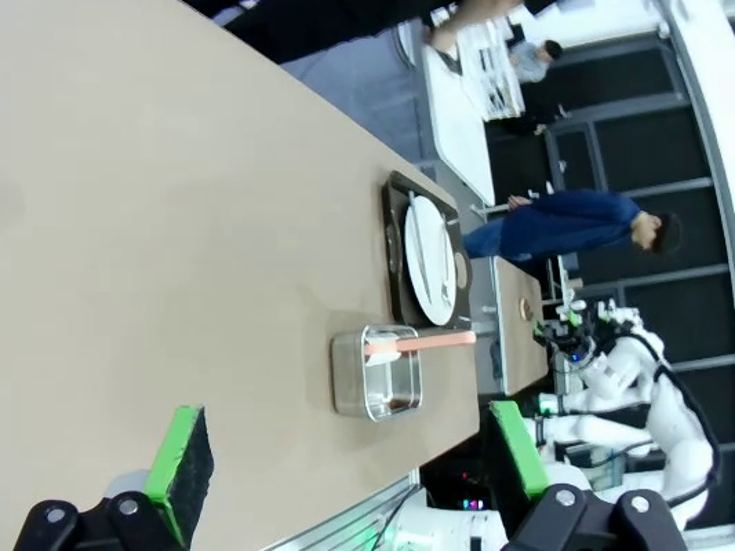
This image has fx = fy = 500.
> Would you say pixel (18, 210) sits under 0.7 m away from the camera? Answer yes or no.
yes
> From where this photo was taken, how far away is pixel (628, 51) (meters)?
3.71
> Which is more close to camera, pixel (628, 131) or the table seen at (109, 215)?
table seen at (109, 215)
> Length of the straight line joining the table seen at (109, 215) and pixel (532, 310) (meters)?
2.65
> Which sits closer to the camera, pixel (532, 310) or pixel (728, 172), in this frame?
pixel (532, 310)
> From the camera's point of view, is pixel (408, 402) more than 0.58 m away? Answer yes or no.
yes
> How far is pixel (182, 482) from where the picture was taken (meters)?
0.11
